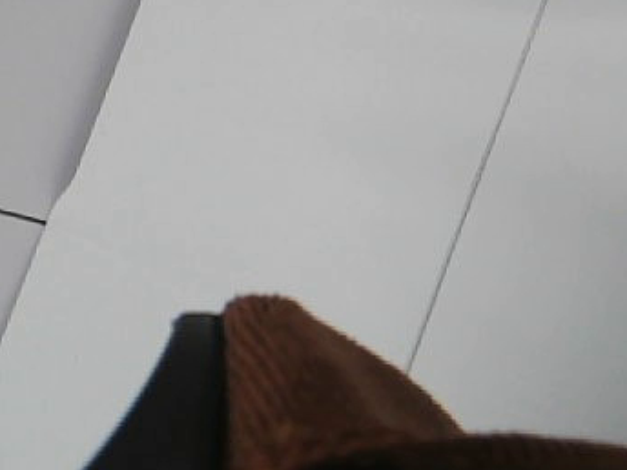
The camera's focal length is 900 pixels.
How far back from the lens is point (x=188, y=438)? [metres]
0.086 metres

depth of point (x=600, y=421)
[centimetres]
60.2 centimetres

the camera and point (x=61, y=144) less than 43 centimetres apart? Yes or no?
no

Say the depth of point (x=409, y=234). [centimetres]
73.0 centimetres

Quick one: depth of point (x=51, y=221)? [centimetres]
108.7 centimetres

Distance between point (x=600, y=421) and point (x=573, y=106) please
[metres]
0.213 metres

